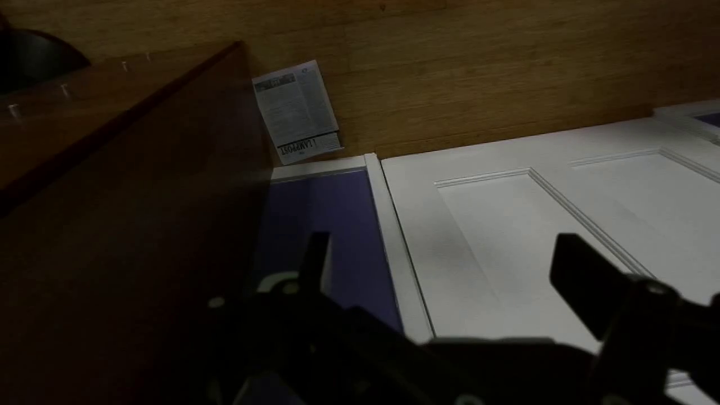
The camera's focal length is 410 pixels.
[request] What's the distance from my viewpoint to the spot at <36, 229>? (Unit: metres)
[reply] 0.310 metres
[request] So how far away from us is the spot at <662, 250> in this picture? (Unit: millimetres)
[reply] 786 millimetres
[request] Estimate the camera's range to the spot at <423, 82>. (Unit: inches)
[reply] 51.3 inches
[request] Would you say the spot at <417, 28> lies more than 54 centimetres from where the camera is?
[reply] yes
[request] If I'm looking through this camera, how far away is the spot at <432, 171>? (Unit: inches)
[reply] 49.8 inches
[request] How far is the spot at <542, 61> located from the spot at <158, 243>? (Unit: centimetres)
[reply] 124.4 centimetres
